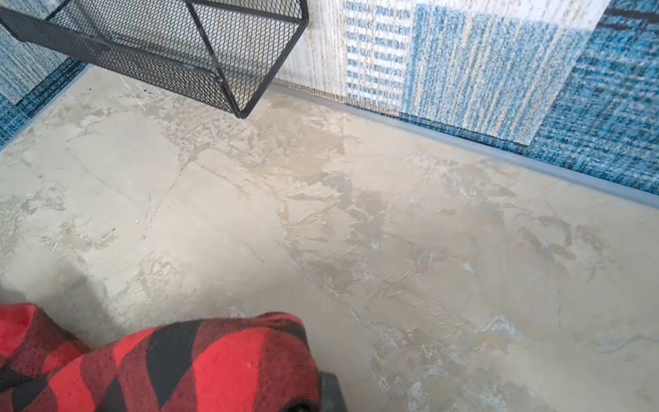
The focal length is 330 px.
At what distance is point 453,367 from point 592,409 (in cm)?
8.6

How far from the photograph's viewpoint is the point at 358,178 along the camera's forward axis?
329 millimetres

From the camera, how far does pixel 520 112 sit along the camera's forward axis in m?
0.317

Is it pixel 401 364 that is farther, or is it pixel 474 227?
pixel 474 227

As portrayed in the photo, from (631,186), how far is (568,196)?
7.5 centimetres

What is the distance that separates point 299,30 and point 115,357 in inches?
11.05

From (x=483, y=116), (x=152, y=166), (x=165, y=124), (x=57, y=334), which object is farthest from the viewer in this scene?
(x=165, y=124)

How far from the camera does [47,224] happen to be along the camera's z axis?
0.341m

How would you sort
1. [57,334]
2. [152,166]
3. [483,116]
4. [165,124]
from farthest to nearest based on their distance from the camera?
[165,124] → [152,166] → [483,116] → [57,334]

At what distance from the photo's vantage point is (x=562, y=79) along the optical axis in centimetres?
28.0

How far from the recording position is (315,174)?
1.104 ft

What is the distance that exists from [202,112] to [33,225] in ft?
0.700

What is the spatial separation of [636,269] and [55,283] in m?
0.500

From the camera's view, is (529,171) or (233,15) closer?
(529,171)

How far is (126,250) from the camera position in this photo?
1.036 feet

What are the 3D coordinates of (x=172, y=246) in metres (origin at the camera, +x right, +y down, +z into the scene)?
(-0.152, 0.037, 0.312)

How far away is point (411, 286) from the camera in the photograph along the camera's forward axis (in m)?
0.273

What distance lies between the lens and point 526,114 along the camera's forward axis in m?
0.316

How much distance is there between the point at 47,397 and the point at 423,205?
11.95 inches

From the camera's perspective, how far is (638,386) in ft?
0.743

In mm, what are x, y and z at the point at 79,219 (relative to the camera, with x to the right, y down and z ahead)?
(-266, 13, 341)

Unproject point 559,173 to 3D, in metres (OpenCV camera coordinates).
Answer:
(0.210, -0.028, 0.314)

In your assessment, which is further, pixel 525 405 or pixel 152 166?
pixel 152 166
